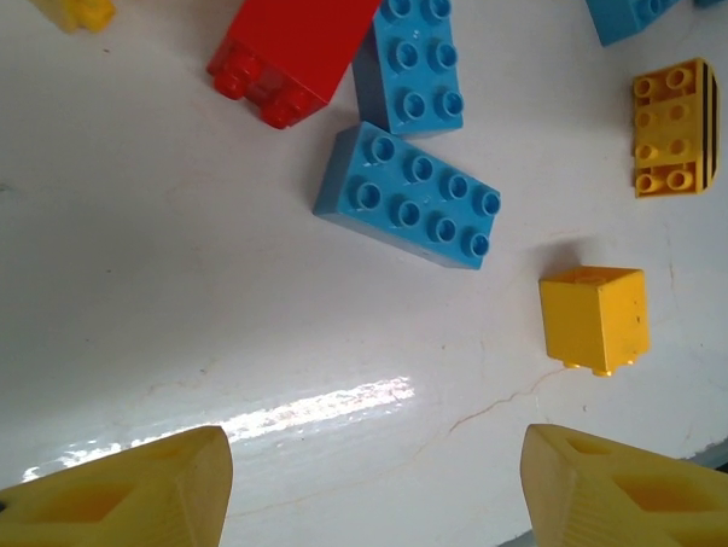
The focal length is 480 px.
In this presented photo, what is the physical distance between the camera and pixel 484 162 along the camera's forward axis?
200 mm

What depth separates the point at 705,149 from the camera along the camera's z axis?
22.4 centimetres

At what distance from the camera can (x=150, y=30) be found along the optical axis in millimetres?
138

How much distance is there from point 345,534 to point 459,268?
11.1 cm

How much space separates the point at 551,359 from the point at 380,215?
0.127m

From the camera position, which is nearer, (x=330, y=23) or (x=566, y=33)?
(x=330, y=23)

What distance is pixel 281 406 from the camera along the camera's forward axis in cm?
16.4

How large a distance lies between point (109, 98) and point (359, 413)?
132mm

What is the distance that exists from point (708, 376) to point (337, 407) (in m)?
0.263

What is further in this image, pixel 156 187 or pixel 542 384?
pixel 542 384

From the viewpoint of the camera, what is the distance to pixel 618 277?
0.203m

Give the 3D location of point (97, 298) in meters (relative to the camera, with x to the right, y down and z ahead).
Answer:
(-0.076, 0.007, 0.136)

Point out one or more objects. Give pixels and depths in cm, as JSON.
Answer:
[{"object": "long blue brick", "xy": [406, 196], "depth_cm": 16.1}]

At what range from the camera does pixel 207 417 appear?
0.152 metres

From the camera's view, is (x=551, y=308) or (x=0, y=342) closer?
(x=0, y=342)

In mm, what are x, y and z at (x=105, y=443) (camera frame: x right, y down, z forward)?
(-76, 50, 139)

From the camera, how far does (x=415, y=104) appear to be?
158 mm

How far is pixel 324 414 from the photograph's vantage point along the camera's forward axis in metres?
0.172
